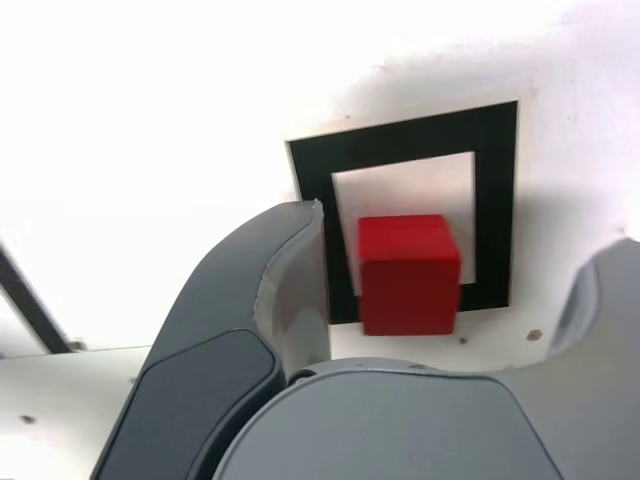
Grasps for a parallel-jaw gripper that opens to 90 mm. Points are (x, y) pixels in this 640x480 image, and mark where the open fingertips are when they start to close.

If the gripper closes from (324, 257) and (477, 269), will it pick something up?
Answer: Yes

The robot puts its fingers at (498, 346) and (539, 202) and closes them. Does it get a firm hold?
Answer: No

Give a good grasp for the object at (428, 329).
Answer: [[336, 262], [468, 259]]

